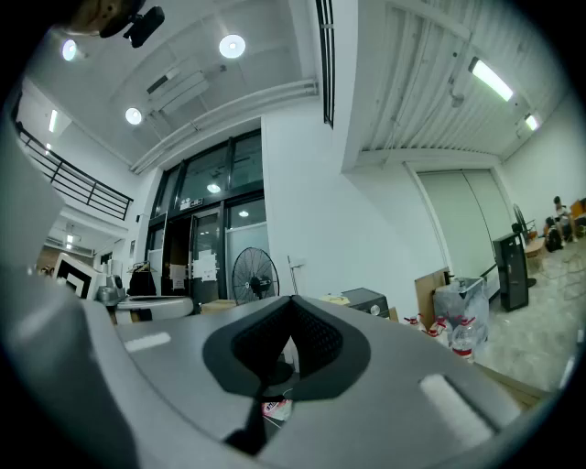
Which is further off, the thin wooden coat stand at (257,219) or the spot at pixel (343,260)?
I can't tell, because I don't see any thin wooden coat stand.

